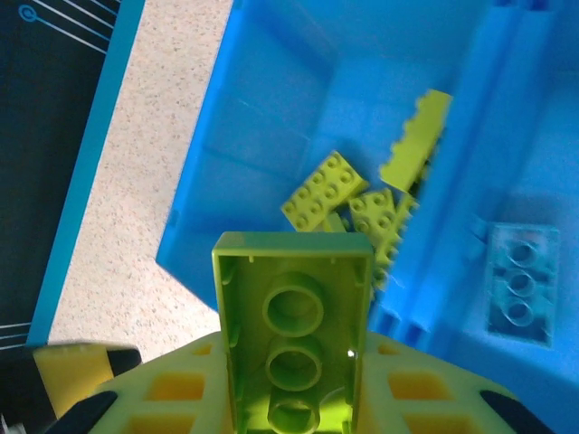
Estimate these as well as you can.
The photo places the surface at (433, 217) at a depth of 13.8 centimeters.
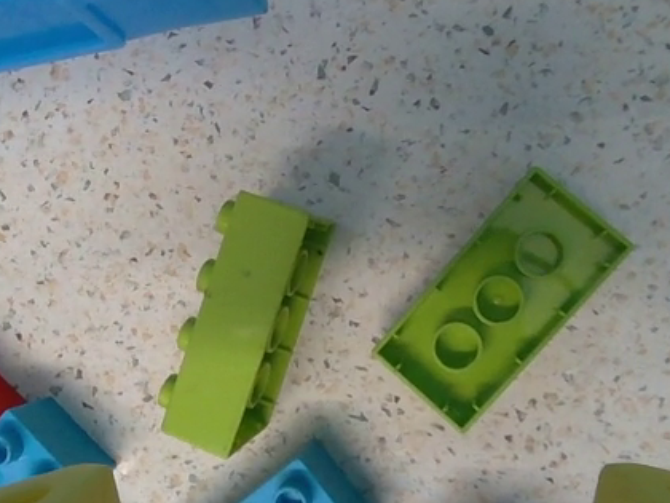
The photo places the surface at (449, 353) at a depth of 16.4 centimeters.
